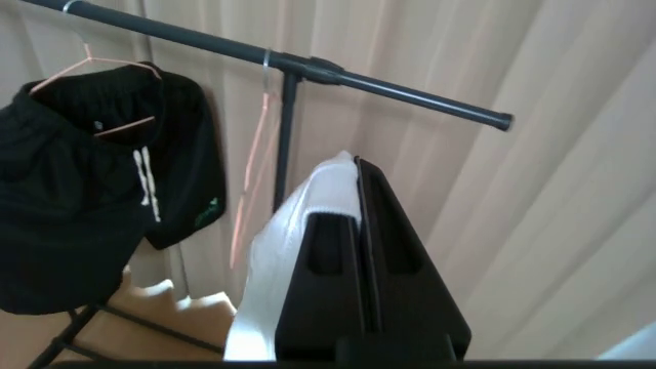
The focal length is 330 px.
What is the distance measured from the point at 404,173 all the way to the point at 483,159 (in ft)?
0.60

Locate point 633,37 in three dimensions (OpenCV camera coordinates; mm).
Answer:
(523, -251, 567)

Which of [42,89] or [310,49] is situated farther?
[310,49]

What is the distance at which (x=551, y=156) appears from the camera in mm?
712

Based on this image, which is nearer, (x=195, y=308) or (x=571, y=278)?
(x=571, y=278)

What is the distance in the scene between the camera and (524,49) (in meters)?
0.62

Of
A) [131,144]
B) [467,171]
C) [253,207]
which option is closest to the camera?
[131,144]

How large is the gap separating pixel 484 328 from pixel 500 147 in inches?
26.77

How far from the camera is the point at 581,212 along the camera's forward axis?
2.508ft

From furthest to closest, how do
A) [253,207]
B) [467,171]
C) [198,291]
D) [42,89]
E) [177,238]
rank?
[198,291], [253,207], [177,238], [467,171], [42,89]

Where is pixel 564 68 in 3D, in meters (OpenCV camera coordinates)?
(0.441, -0.216, 0.617)

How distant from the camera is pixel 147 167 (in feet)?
2.21

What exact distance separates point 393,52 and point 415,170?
28.8 cm

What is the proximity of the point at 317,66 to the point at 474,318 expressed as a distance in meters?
1.00

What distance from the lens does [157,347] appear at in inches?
49.87

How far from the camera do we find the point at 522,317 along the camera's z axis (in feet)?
3.33

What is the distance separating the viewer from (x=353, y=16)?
0.69 m

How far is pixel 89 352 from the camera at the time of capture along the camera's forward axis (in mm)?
1205

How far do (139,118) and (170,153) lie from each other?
0.10 meters

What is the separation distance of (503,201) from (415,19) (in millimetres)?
469

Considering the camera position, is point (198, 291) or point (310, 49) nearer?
point (310, 49)

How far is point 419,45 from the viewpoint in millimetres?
665

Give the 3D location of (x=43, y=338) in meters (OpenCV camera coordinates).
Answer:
(-1.044, 0.569, 1.225)
